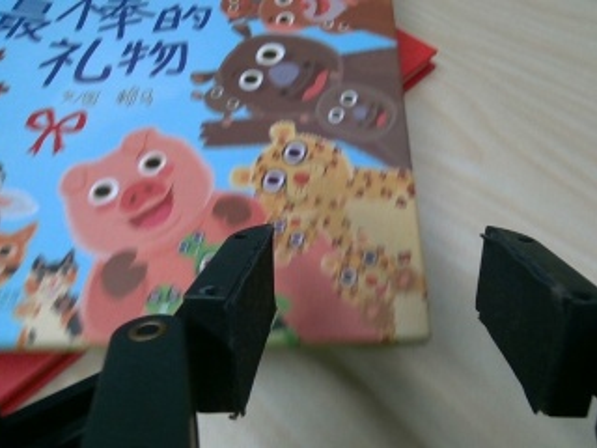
lens-to-red book @ x=413, y=49 distance: 19.1 cm
the surface at x=215, y=230 z distance from camera: 12.3 cm
distance from camera to the surface at x=202, y=202: 13.2 cm
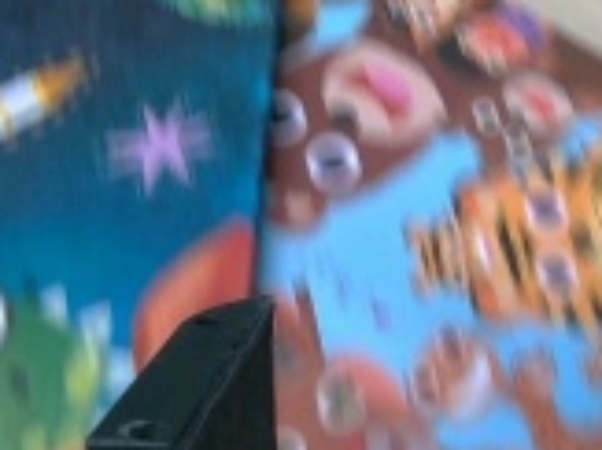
lens-to-colourful book @ x=518, y=263 distance: 15.4 cm
the surface at x=293, y=300 z distance from camera: 15.7 cm
distance from camera to the surface at x=459, y=49: 18.9 cm
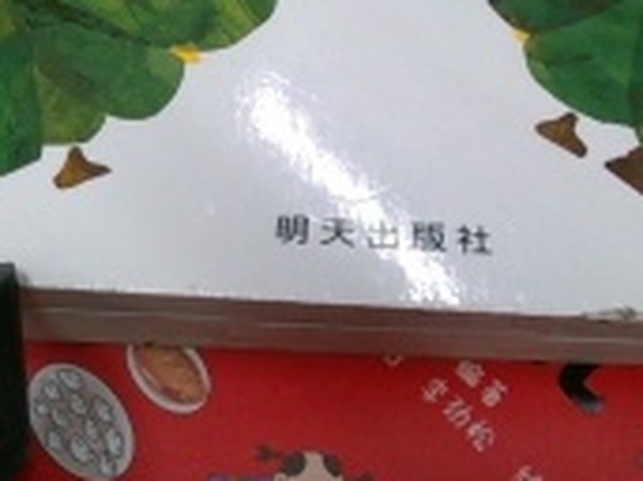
lens-to-surface at x=411, y=294 distance: 8.2 cm
the surface at x=276, y=445 z distance from camera: 9.6 cm
distance from camera to the surface at x=13, y=403: 7.9 cm
